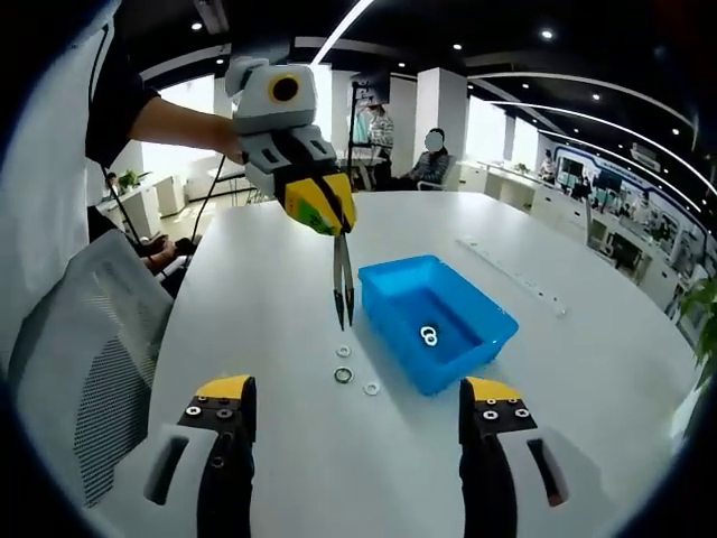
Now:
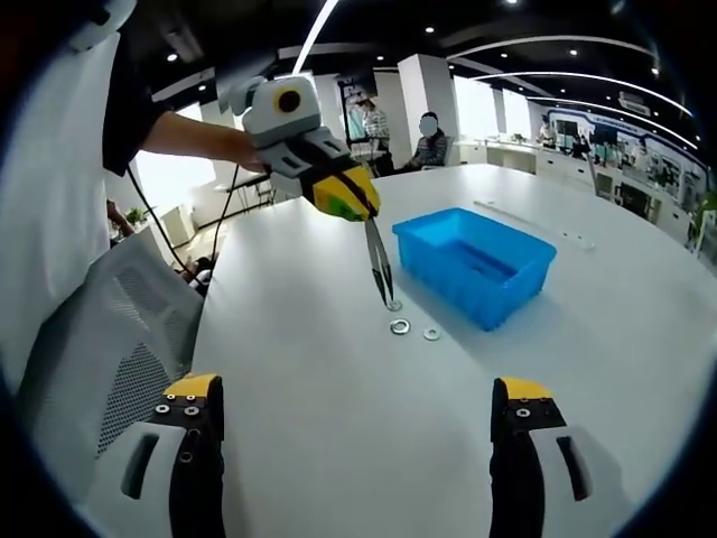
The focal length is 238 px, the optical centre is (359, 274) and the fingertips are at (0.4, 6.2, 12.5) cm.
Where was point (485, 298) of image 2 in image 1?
[427, 371]
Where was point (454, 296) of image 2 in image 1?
[401, 354]
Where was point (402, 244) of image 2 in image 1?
[364, 288]
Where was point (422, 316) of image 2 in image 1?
[367, 367]
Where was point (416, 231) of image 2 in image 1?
[380, 277]
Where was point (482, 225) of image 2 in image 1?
[452, 280]
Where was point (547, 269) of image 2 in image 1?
[502, 345]
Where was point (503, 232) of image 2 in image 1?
[471, 294]
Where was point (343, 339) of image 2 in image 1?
[289, 375]
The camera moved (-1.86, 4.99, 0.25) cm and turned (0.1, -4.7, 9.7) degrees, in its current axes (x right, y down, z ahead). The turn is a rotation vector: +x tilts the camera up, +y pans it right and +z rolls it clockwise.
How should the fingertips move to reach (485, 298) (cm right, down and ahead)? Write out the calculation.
Match in image 1: (427, 371)
Lens distortion: too large to triangulate
Depth by eye ≈ 17.7 cm
Right of the camera ≈ 10.5 cm
Down from the camera ≈ 2.0 cm
From the fingertips = (right, down, depth) − fingertips = (10.5, 2.0, 17.7) − (0.4, 6.2, 12.5) = (10.1, -4.2, 5.2) cm
Between the fingers? no
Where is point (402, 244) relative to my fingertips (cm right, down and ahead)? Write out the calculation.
Match in image 1: (364, 288)
Lens distortion: small
Without the rotation = (364, 288) rotated by (-0.1, 4.7, -9.7) degrees = (386, 286)
Disparity in y = 286 − 244 = 42 px
Pixels from centre = 286 − 274 = 12 px
Depth = (focal length × move down − pixels from centre × move ahead) / disparity = (238 × 4.99 − 12 × 0.25) / 42 = (1187.62 − 3) / 42 = 1184.62 / 42 = 28.2 cm
Right of the camera = (x − centre x) × depth / focal length = (402 − 359) × 28.2 / 238 = 5.1 cm
Down from the camera = (y − centre y) × depth / focal length = (244 − 274) × 28.2 / 238 = -3.6 cm
From the fingertips = (right, down, depth) − fingertips = (5.1, -3.6, 28.2) − (0.4, 6.2, 12.5) = (4.7, -9.8, 15.7) cm
Between the fingers? no
